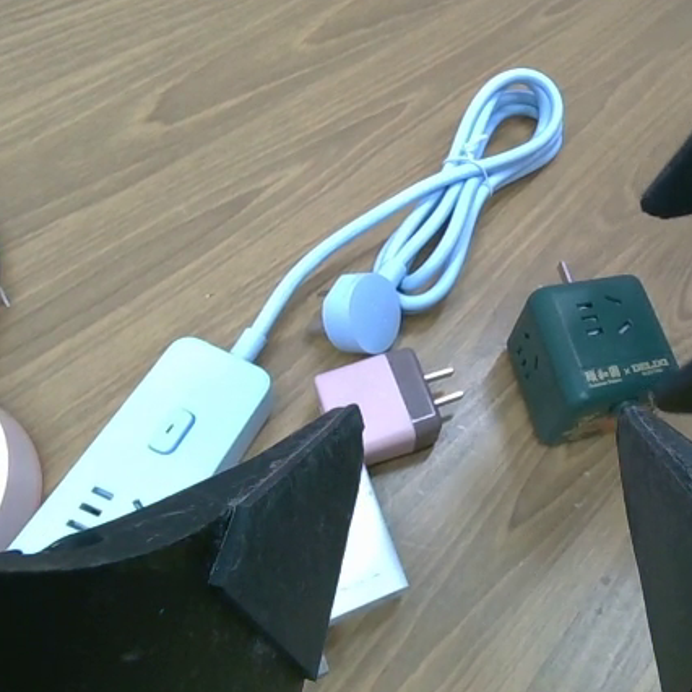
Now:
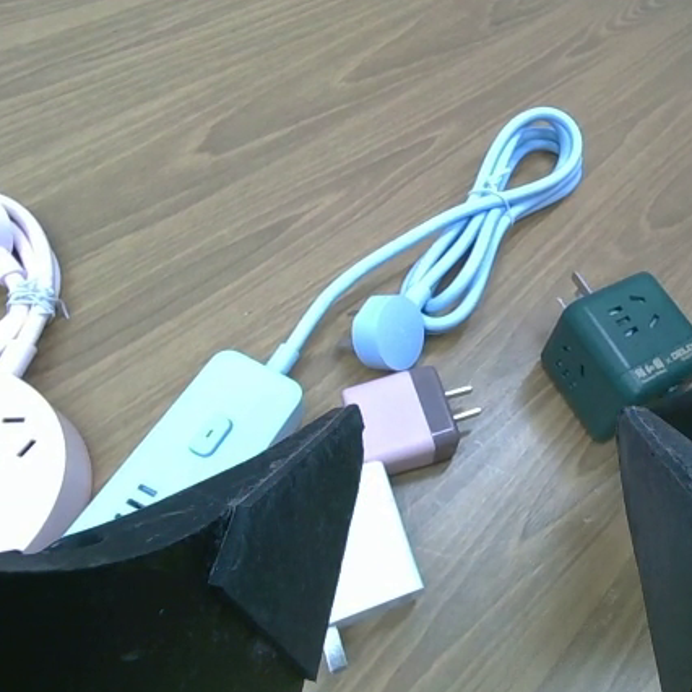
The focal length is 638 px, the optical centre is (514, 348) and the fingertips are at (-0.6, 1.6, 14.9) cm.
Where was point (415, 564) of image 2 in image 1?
[398, 559]
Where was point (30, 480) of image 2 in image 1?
out of view
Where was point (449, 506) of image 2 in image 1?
[432, 495]
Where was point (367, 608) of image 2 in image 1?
[353, 609]
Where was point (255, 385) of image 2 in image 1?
[219, 374]
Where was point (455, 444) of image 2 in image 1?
[437, 430]
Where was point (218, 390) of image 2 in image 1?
[178, 381]
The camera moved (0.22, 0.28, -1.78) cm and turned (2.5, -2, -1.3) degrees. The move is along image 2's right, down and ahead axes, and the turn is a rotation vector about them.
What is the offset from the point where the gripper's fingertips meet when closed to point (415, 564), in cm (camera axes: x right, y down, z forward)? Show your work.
In image 1: (398, 559)
Lens distortion: small
With the camera's turn undone = (398, 559) rotated by (-2.5, 2, 1.3) degrees = (414, 587)
Disparity in y = 587 - 564 = 23 px
Pixels from centre = 587 - 348 = 239 px
Depth = (focal length · move down - pixels from centre · move ahead) / disparity = (638 · 0.28 - 239 · (-1.78)) / 23 = (178.64 - (-425.42)) / 23 = 604.06 / 23 = 26.3 cm
Right of the camera = (x - centre x) · depth / focal length = (415 - 514) · 26.3 / 638 = -4.1 cm
Down from the camera = (y - centre y) · depth / focal length = (564 - 348) · 26.3 / 638 = 8.9 cm
Offset = (right, down, depth) - fingertips = (-4.1, 8.9, 26.3) - (-0.6, 1.6, 14.9) = (-3.5, 7.3, 11.4) cm
Between the fingers? no
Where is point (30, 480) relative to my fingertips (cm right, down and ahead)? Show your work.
In image 1: out of view, so can't triangulate
Estimated depth ≈ 23.5 cm
Right of the camera ≈ -18.1 cm
Down from the camera ≈ 4.9 cm
Offset = (right, down, depth) - fingertips = (-18.1, 4.9, 23.5) - (-0.6, 1.6, 14.9) = (-17.5, 3.3, 8.6) cm
Between the fingers? no
